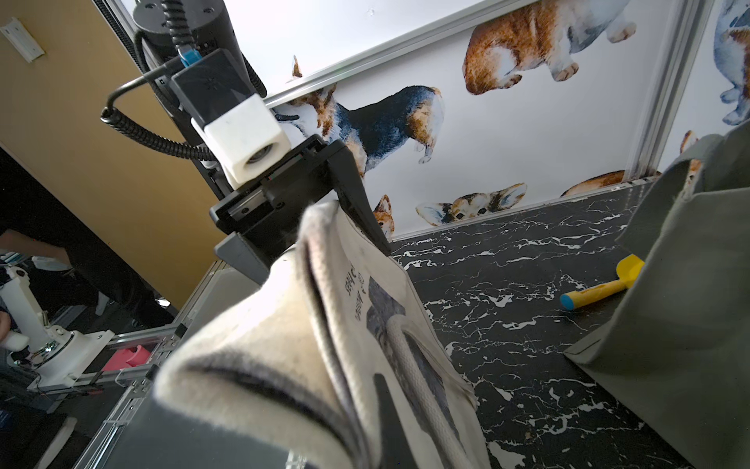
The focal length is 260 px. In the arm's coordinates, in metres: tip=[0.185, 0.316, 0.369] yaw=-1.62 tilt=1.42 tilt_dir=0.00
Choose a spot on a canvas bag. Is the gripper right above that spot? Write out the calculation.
Canvas bag: pixel (668, 355)
Where the gripper would land: (366, 387)
Offset right in the picture ~ 0.268 m
Offset up in the picture ~ 0.120 m
Picture right, in the arm's axes = (cos(yaw), sin(yaw)) = (cos(-1.62), sin(-1.62)) = (-0.049, -0.999)
Picture up, in the arm's axes = (-sin(yaw), cos(yaw)) = (0.999, -0.049)
Move = offset right * picture right + offset up * picture up = 0.268 * (-0.049, -0.999) + 0.120 * (0.999, -0.049) = (0.107, -0.274) m
Goal = tip + move = (0.185, 0.316) + (0.107, -0.274) = (0.292, 0.042) m
Distance to move = sqrt(0.107**2 + (-0.274)**2) = 0.294 m
Lined up (within 0.02 m)? 0.294 >= 0.02, so no
